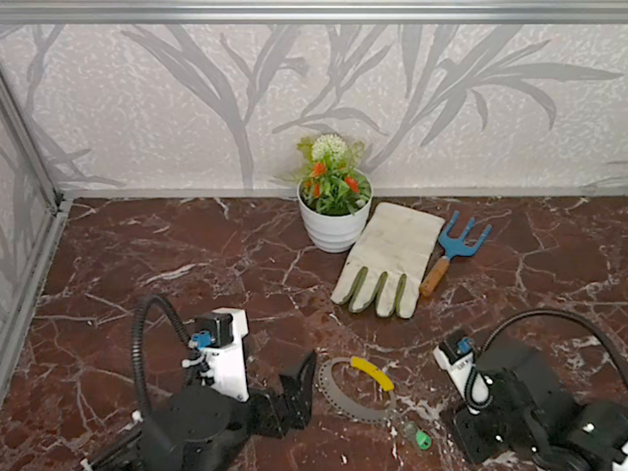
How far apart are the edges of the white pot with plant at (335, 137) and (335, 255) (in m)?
0.209
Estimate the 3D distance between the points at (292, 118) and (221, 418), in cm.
72.4
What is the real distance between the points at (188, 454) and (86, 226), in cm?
77.5
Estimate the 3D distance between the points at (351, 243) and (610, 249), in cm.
47.5
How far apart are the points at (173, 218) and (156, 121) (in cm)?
18.4
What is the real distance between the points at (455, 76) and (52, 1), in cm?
65.7
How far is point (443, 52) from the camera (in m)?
1.062
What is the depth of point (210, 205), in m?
1.232
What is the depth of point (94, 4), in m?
0.963
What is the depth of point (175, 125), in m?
1.165
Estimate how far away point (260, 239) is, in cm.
117.9
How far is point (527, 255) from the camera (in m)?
1.150
